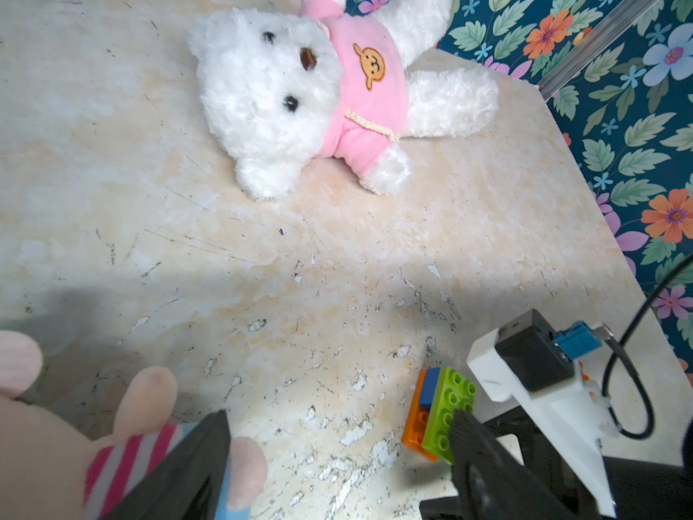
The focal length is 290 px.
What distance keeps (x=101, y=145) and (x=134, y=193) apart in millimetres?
49

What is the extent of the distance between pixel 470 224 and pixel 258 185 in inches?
11.09

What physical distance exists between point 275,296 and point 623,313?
0.557 metres

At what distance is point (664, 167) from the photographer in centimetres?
55.7

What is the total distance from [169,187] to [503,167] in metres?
0.486

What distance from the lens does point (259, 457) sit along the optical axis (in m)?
0.158

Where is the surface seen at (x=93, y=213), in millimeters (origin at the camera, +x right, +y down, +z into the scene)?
(-194, -33, 220)

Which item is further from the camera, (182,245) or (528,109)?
(528,109)

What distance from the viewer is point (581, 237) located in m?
0.508

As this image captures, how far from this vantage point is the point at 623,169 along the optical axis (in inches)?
23.99

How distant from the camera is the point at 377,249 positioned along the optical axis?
315 millimetres

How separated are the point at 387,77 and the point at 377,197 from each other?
115mm

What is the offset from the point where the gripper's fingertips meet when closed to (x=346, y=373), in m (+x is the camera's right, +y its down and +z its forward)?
(0.000, 0.041, 0.156)

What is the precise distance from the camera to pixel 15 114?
0.224 m

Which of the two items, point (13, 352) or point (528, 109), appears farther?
point (528, 109)

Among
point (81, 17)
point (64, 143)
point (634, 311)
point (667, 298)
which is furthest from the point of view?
point (667, 298)

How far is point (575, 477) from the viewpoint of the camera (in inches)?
6.05

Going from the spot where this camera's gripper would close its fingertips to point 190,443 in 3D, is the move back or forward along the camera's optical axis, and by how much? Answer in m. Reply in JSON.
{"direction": "back", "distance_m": 0.018}

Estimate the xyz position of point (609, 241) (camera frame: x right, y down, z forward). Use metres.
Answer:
(0.490, -0.032, 0.544)

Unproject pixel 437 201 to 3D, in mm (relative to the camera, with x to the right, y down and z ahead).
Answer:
(119, -72, 385)

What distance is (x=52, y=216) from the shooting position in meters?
0.209

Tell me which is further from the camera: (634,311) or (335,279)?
(634,311)

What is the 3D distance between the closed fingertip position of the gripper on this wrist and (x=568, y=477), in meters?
0.145

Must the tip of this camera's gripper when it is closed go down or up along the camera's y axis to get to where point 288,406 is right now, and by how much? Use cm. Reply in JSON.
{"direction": "down", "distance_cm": 5.5}

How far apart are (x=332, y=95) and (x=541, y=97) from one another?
2.203ft

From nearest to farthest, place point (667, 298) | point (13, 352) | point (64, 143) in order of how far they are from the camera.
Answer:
point (13, 352)
point (64, 143)
point (667, 298)

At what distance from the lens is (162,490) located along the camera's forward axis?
0.063 metres
